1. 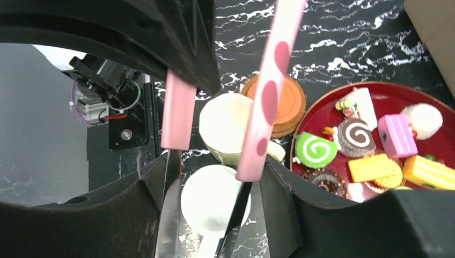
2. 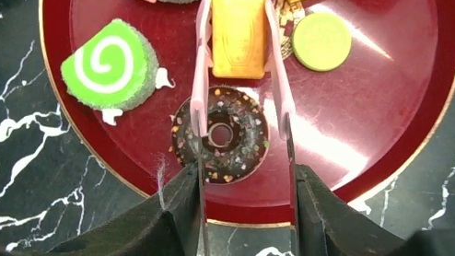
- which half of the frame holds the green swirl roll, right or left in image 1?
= right
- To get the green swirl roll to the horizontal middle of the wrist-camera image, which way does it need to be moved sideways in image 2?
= right
